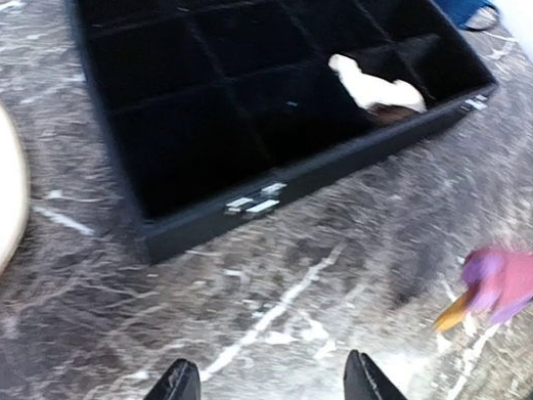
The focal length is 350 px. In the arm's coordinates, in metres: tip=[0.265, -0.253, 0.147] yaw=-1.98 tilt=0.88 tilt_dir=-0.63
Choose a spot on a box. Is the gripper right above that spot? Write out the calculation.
Box: pixel (215, 164)
Where the gripper would land: (217, 351)
Gap right in the picture: about -0.006 m
Gap up in the picture: about 0.132 m
Picture right, in the arm's axes = (cos(yaw), sin(yaw)) = (cos(-1.98), sin(-1.98)) = (-0.398, -0.917)
Picture up, in the arm's axes = (-sin(yaw), cos(yaw)) = (0.917, -0.398)
Move = gap right * picture right + gap up * picture up = -0.006 * (-0.398, -0.917) + 0.132 * (0.917, -0.398) = (0.123, -0.047) m
New position = tip + move = (0.265, -0.253) + (0.123, -0.047) = (0.388, -0.300) m
Distance to move = sqrt(0.123^2 + (-0.047)^2) = 0.132 m
Lined up (within 0.02 m)? 0.132 >= 0.02, so no
